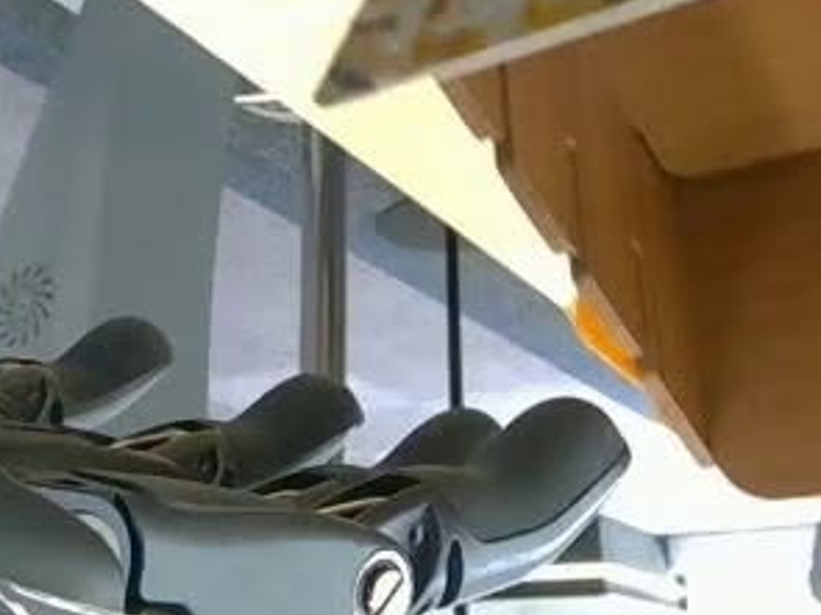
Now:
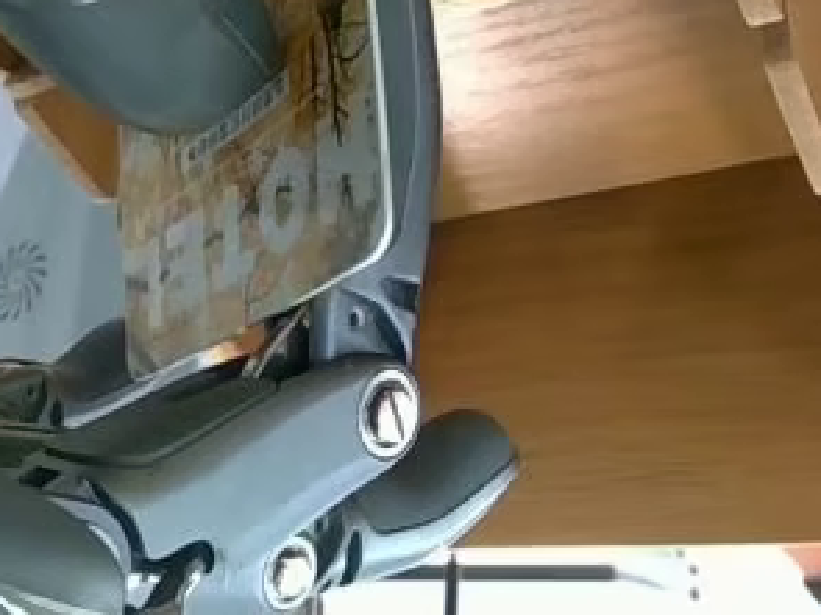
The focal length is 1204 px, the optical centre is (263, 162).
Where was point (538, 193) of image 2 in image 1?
out of view
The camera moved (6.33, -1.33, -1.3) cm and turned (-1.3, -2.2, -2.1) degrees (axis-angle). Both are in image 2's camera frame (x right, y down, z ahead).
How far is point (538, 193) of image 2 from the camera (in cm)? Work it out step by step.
Same point in image 1: out of view, so can't triangulate
Depth by eye ≈ 22.7 cm
